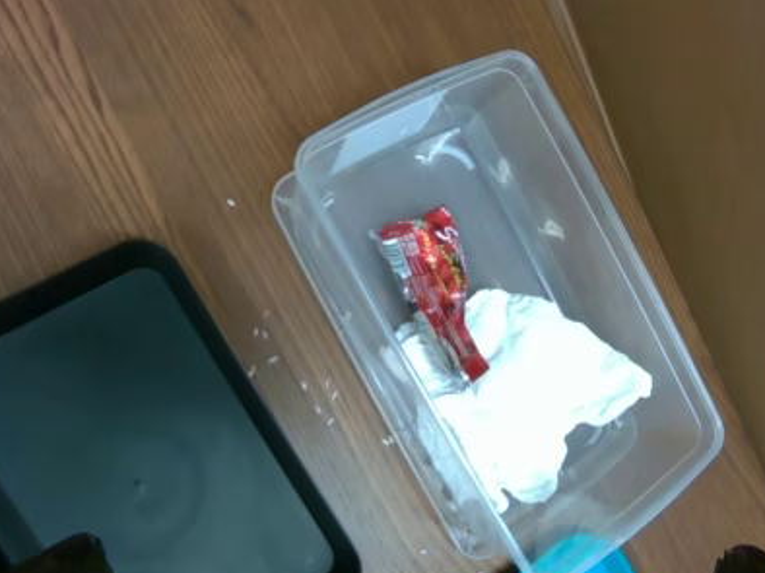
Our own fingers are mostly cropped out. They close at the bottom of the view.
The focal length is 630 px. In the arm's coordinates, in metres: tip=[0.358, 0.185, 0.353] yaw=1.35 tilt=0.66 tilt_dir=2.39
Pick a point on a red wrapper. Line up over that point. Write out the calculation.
Red wrapper: at (420, 241)
Spot straight below the gripper: (219, 446)
Offset right in the image ~ 0.134 m
Offset up in the image ~ 0.150 m
Image right, in the arm's axes = (cos(yaw), sin(yaw)) = (cos(1.35), sin(1.35)) = (0.219, 0.976)
Image up, in the arm's axes = (-sin(yaw), cos(yaw)) = (-0.976, 0.219)
Move = offset right * image right + offset up * image up = 0.134 * (0.219, 0.976) + 0.150 * (-0.976, 0.219) = (-0.117, 0.164) m
Target = tip + move = (0.358, 0.185) + (-0.117, 0.164) = (0.241, 0.349) m
Length of the move = sqrt((-0.117)**2 + 0.164**2) = 0.201 m
Lined up before the move (within 0.02 m)? 0.201 >= 0.02, so no
